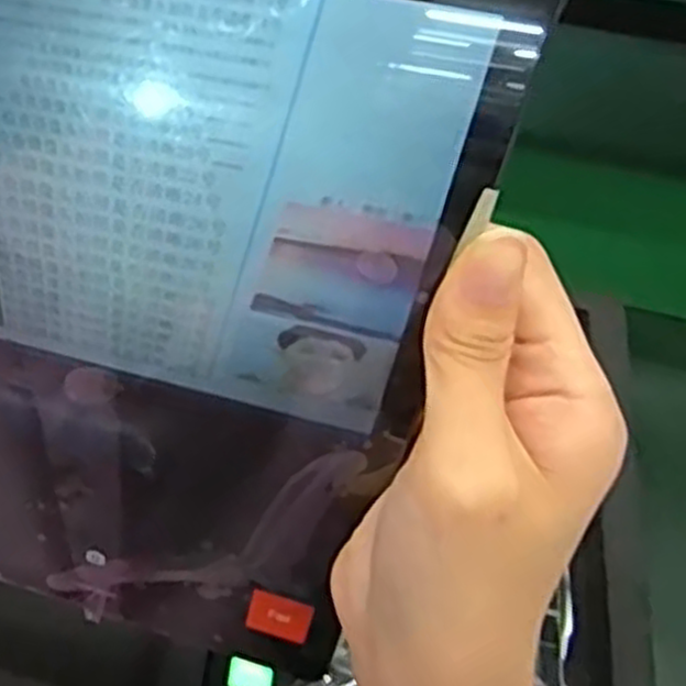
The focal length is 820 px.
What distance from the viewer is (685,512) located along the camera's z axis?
549 mm

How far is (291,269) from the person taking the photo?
0.20 metres

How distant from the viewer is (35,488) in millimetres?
453

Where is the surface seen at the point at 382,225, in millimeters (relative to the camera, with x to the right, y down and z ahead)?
(8, -29, 196)

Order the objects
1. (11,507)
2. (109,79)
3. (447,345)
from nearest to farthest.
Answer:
(109,79) → (447,345) → (11,507)

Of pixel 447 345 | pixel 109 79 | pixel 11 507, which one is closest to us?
pixel 109 79

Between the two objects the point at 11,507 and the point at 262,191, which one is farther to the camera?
the point at 11,507

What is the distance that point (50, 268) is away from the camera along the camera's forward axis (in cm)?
21.2

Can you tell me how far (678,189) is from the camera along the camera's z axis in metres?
0.66

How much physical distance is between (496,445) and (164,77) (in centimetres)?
10.9

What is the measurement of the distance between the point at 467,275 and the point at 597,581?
0.34 metres

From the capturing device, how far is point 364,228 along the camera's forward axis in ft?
0.65

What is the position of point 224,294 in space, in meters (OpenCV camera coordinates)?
(-0.032, -0.013, 0.211)

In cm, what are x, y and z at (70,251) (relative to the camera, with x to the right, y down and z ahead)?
(-7.3, -2.5, 20.8)

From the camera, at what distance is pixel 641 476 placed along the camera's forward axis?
0.56m

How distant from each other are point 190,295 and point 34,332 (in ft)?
0.17

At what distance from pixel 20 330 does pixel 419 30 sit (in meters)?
0.14

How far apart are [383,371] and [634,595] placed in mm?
314

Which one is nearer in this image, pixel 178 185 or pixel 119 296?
pixel 178 185

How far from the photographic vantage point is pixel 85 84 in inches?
7.05

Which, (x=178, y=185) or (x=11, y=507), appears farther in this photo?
(x=11, y=507)

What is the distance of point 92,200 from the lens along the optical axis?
0.20 m

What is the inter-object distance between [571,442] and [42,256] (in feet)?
0.45
